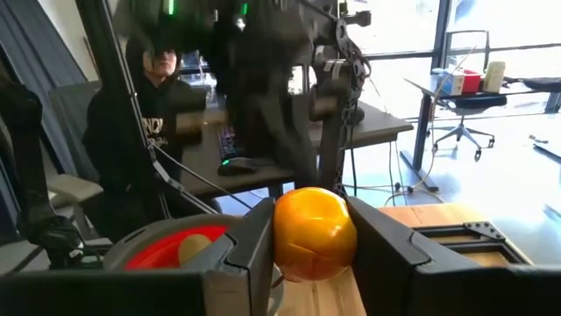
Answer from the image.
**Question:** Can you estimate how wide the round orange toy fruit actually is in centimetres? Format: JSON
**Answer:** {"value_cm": 2.5}

